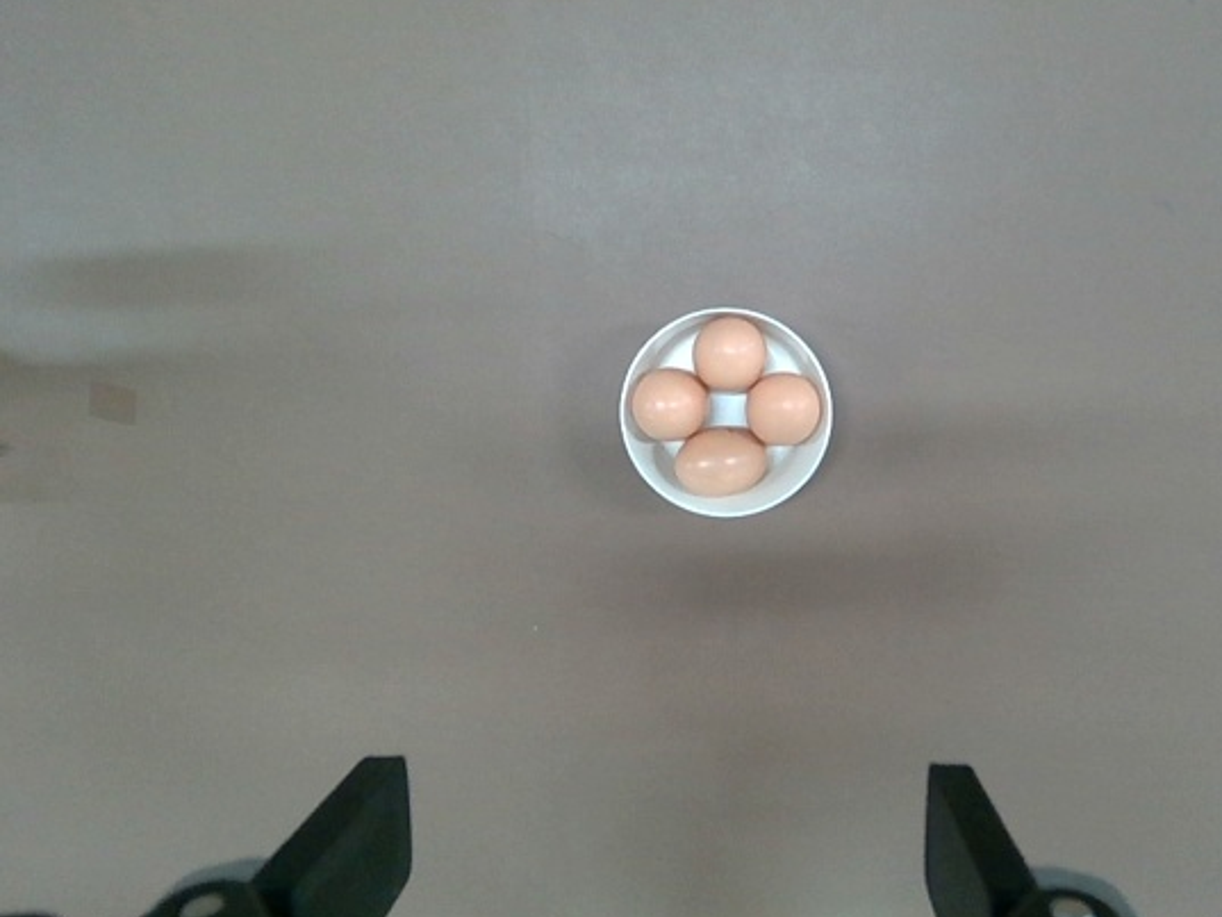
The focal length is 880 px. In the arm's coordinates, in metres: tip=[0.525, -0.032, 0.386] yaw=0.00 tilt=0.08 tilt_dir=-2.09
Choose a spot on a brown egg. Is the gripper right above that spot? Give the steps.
Brown egg: at (720, 463)
Spot straight below the gripper: (734, 450)
Error right in the image ≈ -0.008 m
Error up in the image ≈ -0.006 m
Image right, in the arm's axes = (cos(yaw), sin(yaw)) = (cos(0.00), sin(0.00)) = (1.000, 0.000)
Image up, in the arm's axes = (-sin(yaw), cos(yaw)) = (0.000, 1.000)
Move = error right × image right + error up × image up = -0.008 × (1.000, 0.000) + (-0.006) × (0.000, 1.000) = (-0.008, -0.006) m
New position = tip + move = (0.525, -0.032) + (-0.008, -0.006) = (0.517, -0.038) m
Distance to move = √((-0.008)² + (-0.006)²) = 0.010 m
Lined up (within 0.02 m)? 0.010 < 0.02, so yes
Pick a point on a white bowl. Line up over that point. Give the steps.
White bowl: at (670, 349)
Spot straight below the gripper: (734, 450)
Error right in the image ≈ -0.038 m
Error up in the image ≈ 0.057 m
Image right, in the arm's axes = (cos(yaw), sin(yaw)) = (cos(0.00), sin(0.00)) = (1.000, 0.000)
Image up, in the arm's axes = (-sin(yaw), cos(yaw)) = (0.000, 1.000)
Move = error right × image right + error up × image up = -0.038 × (1.000, 0.000) + 0.057 × (0.000, 1.000) = (-0.038, 0.057) m
New position = tip + move = (0.525, -0.032) + (-0.038, 0.057) = (0.487, 0.025) m
Distance to move = √((-0.038)² + 0.057²) = 0.069 m
Lined up already (within 0.02 m)? 0.069 ≥ 0.02, so no
